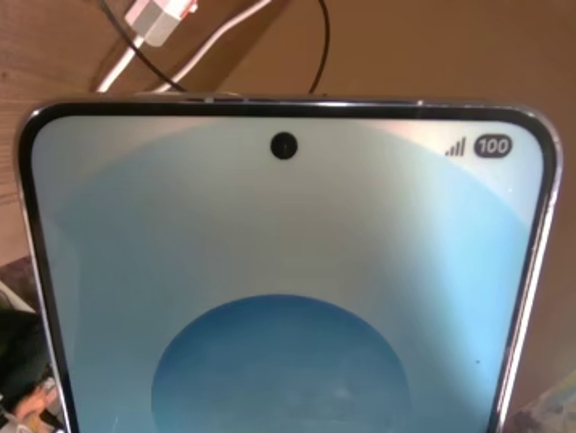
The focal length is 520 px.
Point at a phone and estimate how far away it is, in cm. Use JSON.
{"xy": [288, 243], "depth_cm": 7.2}
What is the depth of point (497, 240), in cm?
7.1
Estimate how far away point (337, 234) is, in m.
0.072
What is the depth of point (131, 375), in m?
0.081
